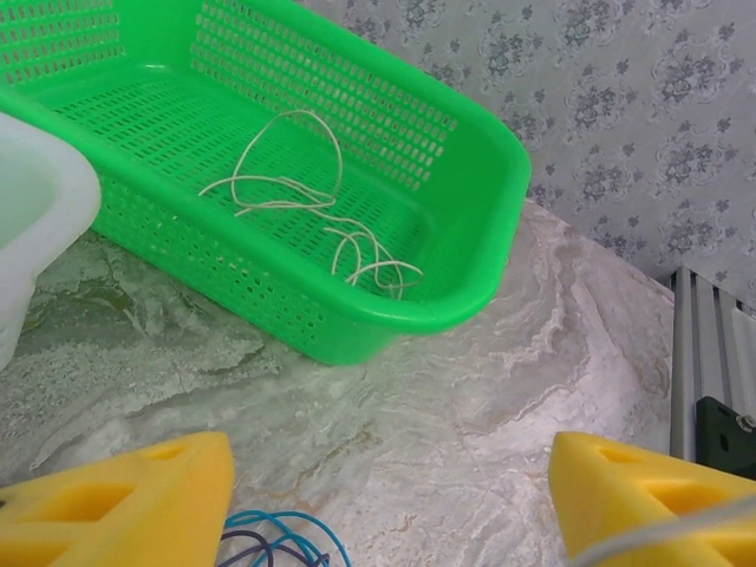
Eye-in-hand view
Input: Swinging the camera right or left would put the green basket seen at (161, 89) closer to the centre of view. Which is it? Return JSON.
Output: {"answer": "left"}
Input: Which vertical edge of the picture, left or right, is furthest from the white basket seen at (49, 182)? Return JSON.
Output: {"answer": "right"}
